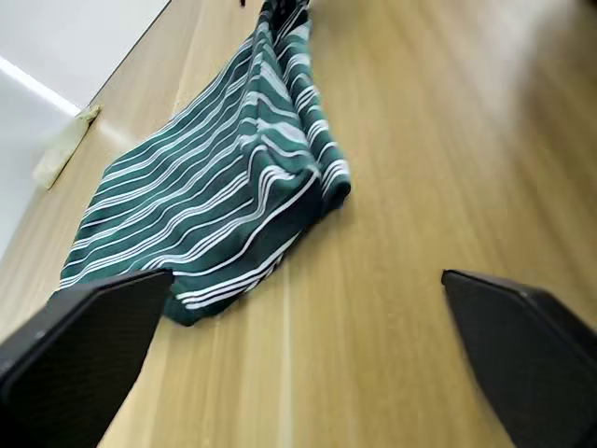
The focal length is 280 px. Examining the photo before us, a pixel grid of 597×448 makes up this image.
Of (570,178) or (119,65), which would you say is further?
(119,65)

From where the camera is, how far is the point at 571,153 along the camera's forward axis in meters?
0.096

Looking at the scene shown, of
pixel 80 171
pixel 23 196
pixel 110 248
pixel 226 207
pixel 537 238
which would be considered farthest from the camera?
pixel 23 196

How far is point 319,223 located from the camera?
14.5cm

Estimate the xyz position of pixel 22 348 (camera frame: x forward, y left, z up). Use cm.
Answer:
(4.7, 4.7, -1.8)

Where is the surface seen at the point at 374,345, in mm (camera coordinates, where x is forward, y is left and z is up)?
(107, -27, -39)

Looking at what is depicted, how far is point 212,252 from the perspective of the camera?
16.5 cm

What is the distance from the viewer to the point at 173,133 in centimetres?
29.8

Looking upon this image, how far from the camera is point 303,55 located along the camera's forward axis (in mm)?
204

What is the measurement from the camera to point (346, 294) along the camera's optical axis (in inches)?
4.81

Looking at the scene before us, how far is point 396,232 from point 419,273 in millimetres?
20

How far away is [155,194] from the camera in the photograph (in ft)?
0.849

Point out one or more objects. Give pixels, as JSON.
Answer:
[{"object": "pale scrap", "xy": [61, 144]}]

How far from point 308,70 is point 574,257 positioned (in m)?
0.185

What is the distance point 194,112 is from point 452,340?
0.306 metres

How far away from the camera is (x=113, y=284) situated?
6.8 cm

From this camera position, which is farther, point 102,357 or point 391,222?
point 391,222

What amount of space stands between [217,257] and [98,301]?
0.102 metres
